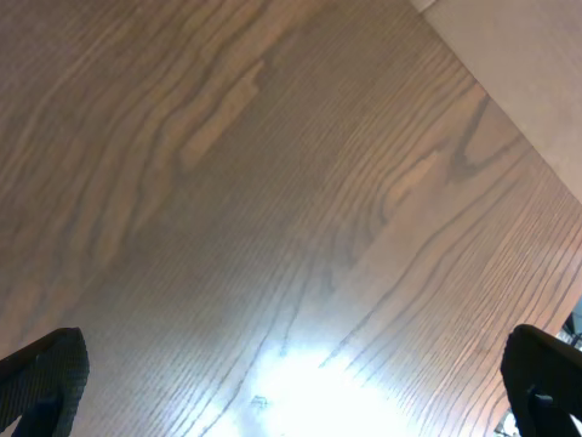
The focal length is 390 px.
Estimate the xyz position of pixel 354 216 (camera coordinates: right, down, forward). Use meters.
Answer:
(0.064, -0.002, 0.393)

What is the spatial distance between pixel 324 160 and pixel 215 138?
10.6 cm

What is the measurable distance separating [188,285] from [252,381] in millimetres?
112

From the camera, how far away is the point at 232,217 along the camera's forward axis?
1.185 ft

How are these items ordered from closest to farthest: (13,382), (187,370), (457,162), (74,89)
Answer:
(13,382) → (74,89) → (187,370) → (457,162)

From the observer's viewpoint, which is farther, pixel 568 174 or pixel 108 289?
pixel 568 174

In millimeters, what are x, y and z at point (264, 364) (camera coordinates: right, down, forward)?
(-25, 140, 376)

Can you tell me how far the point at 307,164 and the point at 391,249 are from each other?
12.5 centimetres

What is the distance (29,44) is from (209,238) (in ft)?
0.692

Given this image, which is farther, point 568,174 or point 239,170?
point 568,174

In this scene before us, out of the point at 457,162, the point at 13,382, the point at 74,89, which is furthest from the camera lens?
the point at 457,162

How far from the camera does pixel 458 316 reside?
43.4cm

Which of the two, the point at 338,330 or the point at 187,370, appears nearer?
the point at 187,370

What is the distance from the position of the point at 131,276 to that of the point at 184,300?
50mm

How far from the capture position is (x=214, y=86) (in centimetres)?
35.1

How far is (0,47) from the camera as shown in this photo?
307 millimetres

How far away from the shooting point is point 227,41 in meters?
0.353

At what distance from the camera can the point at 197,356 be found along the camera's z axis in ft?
1.177

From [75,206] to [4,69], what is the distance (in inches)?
4.66

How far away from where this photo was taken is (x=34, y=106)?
12.40 inches

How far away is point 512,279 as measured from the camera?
451 millimetres

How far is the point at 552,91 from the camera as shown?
36.9 cm

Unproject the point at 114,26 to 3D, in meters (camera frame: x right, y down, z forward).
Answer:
(-0.147, -0.161, 0.328)
